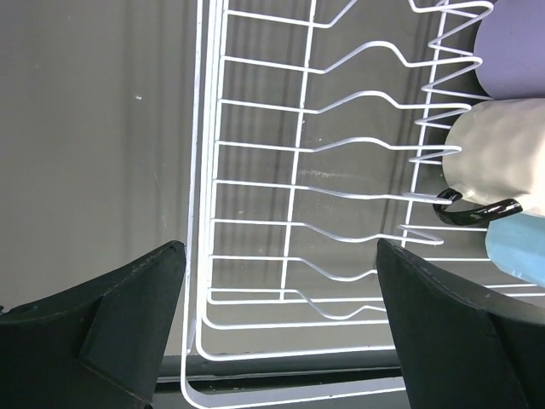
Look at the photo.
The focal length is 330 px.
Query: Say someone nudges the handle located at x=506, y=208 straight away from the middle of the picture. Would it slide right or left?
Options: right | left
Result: right
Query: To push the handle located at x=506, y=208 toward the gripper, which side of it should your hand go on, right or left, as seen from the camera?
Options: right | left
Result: right
